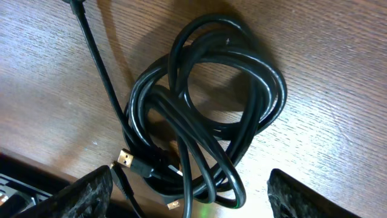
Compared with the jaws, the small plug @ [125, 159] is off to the left.
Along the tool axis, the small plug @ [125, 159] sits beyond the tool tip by 2.4 inches.
